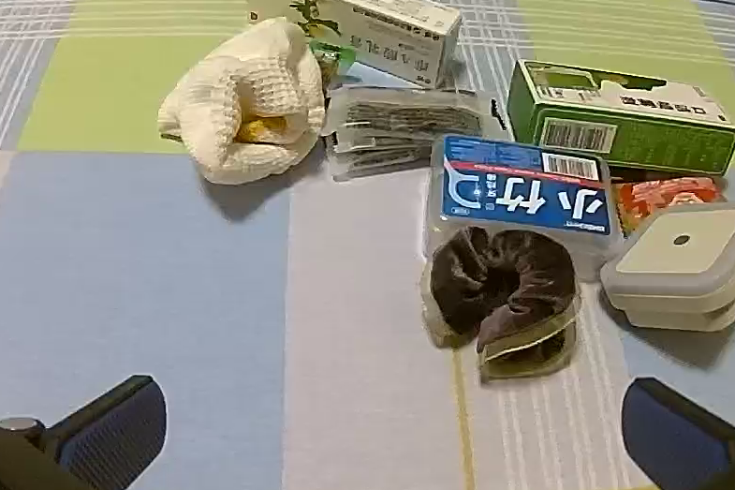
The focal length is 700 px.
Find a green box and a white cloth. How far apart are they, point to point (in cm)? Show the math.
Green box: pixel (621, 115), depth ≈ 32.6 cm
White cloth: pixel (246, 101), depth ≈ 30.1 cm
Offset across the image ≈ 17.5 cm
Depth offset = 32.6 − 30.1 = 2.5 cm
Straight-line distance = √(offset across the image² + depth offset²) = √(17.5² + 2.5²) = 17.7 cm
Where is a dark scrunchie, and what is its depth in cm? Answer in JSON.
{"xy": [504, 289], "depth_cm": 28.6}
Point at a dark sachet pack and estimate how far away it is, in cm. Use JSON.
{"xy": [401, 129], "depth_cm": 33.3}
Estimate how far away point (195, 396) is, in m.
0.26
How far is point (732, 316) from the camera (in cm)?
26.1
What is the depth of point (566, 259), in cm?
27.3
